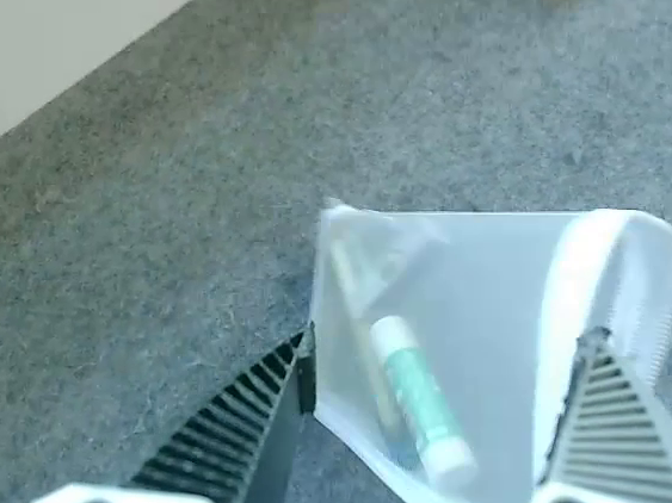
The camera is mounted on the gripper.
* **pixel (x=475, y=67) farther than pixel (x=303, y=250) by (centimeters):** 5.7
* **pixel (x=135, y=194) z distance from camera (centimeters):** 41.8
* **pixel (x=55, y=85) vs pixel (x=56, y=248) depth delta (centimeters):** 6.1
